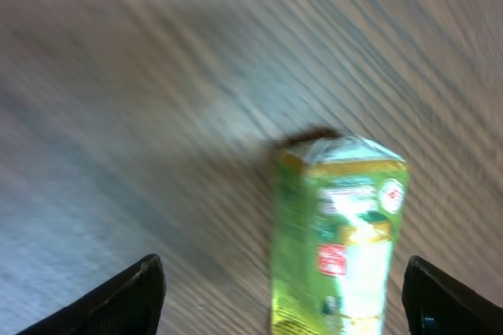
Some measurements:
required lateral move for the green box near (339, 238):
right
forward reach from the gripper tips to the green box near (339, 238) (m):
0.038
